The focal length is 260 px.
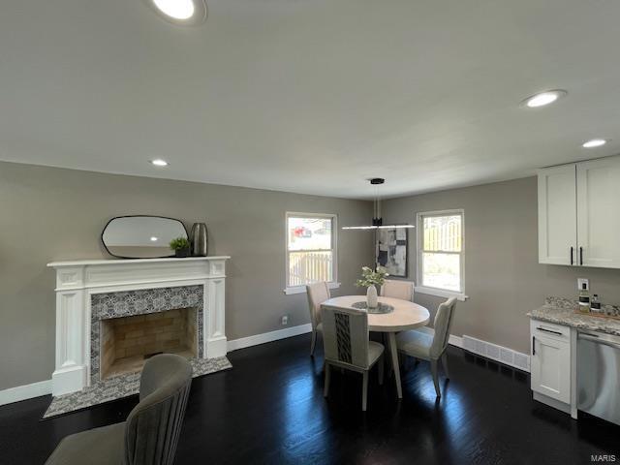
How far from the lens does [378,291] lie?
5129mm

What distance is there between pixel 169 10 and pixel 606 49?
1654 millimetres

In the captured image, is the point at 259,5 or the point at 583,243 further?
the point at 583,243

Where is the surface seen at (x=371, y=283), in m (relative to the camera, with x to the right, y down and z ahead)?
(0.81, 0.67, 3.44)

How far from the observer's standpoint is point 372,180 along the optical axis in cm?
337

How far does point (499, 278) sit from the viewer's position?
3520 millimetres

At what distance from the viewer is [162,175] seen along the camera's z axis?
3.26 m

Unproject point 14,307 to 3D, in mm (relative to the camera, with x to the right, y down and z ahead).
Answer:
(-3031, 769, 2662)

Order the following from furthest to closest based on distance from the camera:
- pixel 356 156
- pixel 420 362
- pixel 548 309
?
1. pixel 420 362
2. pixel 548 309
3. pixel 356 156

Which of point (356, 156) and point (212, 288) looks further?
point (212, 288)

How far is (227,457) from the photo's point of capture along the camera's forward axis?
197 cm

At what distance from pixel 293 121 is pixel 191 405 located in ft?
9.23

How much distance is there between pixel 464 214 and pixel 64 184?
17.0ft

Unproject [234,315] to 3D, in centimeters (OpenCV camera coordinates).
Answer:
(-111, 123, 386)

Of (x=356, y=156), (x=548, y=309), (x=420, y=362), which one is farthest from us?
(x=420, y=362)

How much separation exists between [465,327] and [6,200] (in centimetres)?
579

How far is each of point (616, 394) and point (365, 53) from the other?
3431 millimetres

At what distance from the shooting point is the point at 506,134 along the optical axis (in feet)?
6.24

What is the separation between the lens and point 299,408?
2535mm

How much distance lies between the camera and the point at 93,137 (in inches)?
77.9

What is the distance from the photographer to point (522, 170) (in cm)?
299

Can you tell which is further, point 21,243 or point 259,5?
point 21,243

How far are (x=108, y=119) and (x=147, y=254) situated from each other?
202 centimetres
